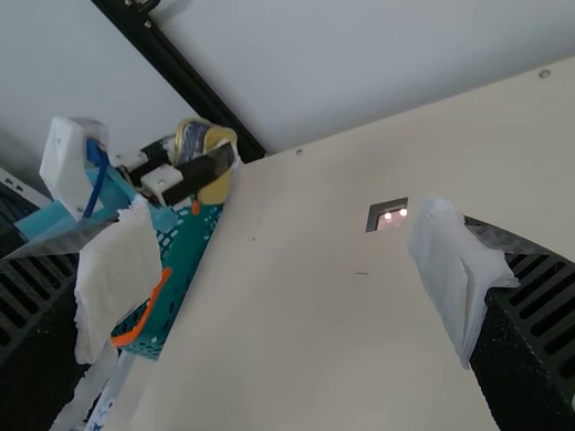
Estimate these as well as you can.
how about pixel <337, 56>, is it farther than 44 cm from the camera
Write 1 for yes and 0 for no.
1
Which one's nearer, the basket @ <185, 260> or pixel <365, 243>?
pixel <365, 243>
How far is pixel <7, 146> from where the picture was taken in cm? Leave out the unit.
128.1
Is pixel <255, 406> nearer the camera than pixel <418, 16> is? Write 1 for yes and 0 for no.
1
